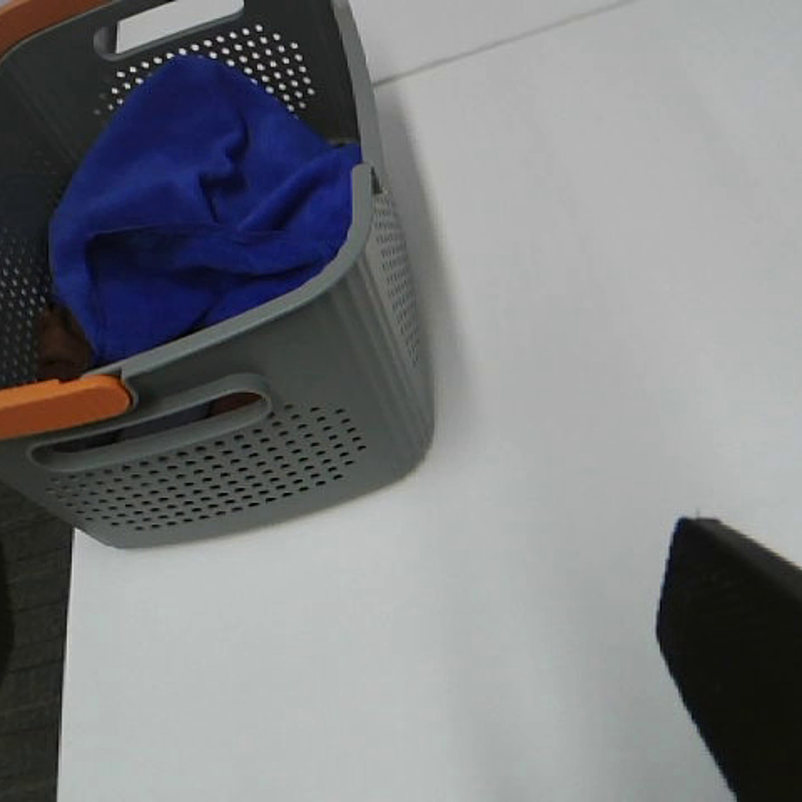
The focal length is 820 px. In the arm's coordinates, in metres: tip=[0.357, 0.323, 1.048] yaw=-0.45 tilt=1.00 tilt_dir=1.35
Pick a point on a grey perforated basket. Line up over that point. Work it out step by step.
Grey perforated basket: at (256, 453)
Where the gripper would land: below the picture
Gap right in the picture: about -0.116 m
Gap up in the picture: about 0.155 m
Picture right, in the arm's axes = (cos(yaw), sin(yaw)) = (cos(-0.45), sin(-0.45)) = (0.900, -0.435)
Picture up, in the arm's axes = (-sin(yaw), cos(yaw)) = (0.435, 0.900)
Move = gap right * picture right + gap up * picture up = -0.116 * (0.900, -0.435) + 0.155 * (0.435, 0.900) = (-0.037, 0.190) m
Goal = tip + move = (0.357, 0.323) + (-0.037, 0.190) = (0.320, 0.513) m
Length of the move = sqrt((-0.037)^2 + 0.190^2) = 0.194 m
Lined up to begin with (within 0.02 m)? 0.194 >= 0.02, so no
